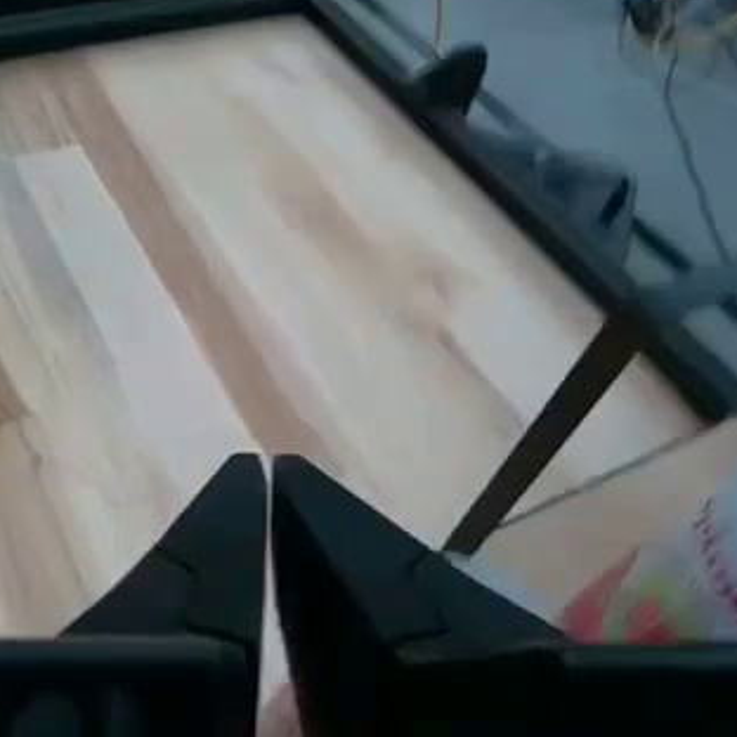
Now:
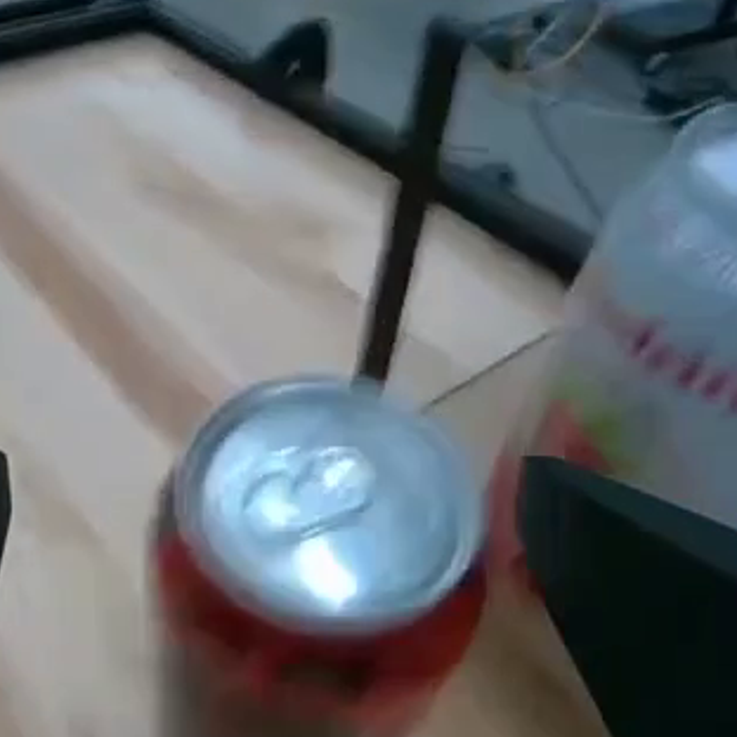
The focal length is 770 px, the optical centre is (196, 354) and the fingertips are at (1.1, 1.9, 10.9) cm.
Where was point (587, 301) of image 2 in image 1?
[702, 539]
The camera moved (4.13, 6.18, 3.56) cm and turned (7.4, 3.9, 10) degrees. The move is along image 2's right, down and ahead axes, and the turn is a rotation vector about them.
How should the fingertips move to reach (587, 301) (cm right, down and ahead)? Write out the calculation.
Match in image 1: (702, 539)
Lens distortion: small
With the camera's turn undone = (702, 539) rotated by (-7.4, -3.9, -10) degrees = (677, 550)
Parallax in y = 550 - 301 = 249 px
Pixels from centre = 550 - 354 = 196 px
Depth = (focal length · move down - pixels from centre · move ahead) / parallax = (770 · 6.18 - 196 · 3.56) / 249 = (4758.6 - 697.76) / 249 = 4060.84 / 249 = 16.3 cm
Right of the camera = (x - centre x) · depth / focal length = (587 - 196) · 16.3 / 770 = 8.3 cm
Down from the camera = (y - centre y) · depth / focal length = (301 - 354) · 16.3 / 770 = -1.1 cm
From the fingertips = (right, down, depth) - fingertips = (8.3, -1.1, 16.3) - (1.1, 1.9, 10.9) = (7.2, -3.0, 5.4) cm
Between the fingers? no
